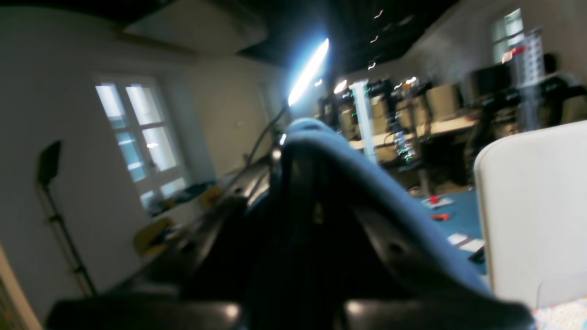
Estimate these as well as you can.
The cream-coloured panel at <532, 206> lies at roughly 54 cm from the camera.
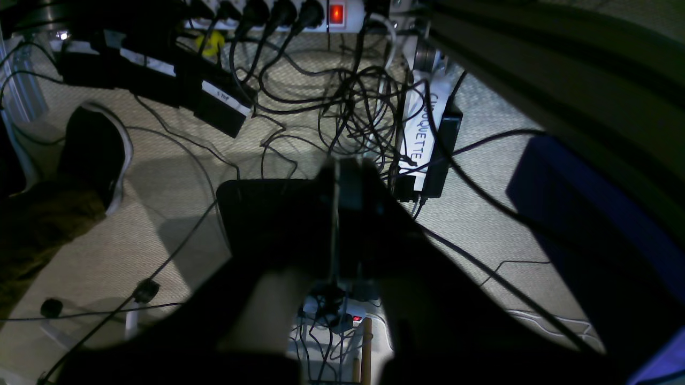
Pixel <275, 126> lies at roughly 72 cm from the camera.
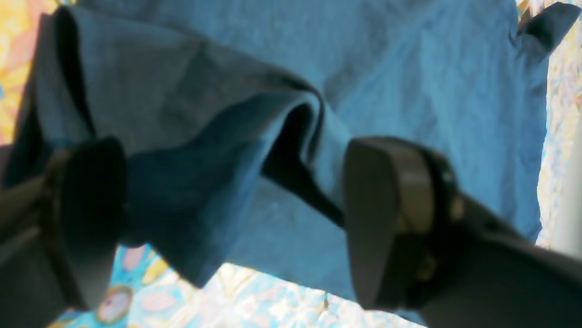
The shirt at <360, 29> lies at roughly 26 cm from the camera.
